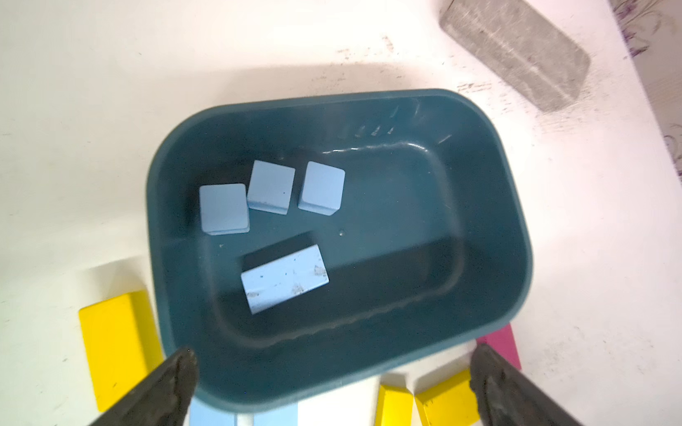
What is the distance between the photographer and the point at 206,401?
0.143 m

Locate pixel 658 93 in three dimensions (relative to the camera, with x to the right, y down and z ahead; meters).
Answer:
(0.474, -0.168, 0.420)

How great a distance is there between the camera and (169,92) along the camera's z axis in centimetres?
22.3

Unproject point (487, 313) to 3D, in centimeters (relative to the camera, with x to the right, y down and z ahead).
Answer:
(10.7, 6.8, 20.9)

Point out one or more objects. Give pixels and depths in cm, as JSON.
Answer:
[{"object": "tub", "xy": [393, 225], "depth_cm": 25.1}]

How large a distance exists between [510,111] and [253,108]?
281 mm

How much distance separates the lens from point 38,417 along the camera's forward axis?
176mm

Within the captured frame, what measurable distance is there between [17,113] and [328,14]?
264mm

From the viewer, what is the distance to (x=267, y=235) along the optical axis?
0.223 m

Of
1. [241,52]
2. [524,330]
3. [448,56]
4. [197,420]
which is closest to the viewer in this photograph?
[197,420]

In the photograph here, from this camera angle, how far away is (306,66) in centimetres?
25.6

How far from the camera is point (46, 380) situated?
0.587ft

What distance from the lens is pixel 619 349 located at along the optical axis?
0.976 feet

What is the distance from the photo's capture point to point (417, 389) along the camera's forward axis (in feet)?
0.784

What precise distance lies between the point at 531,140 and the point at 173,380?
14.45 inches

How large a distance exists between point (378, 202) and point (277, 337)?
5.22 inches

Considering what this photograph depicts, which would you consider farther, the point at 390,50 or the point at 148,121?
the point at 390,50

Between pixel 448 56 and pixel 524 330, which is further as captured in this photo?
pixel 448 56
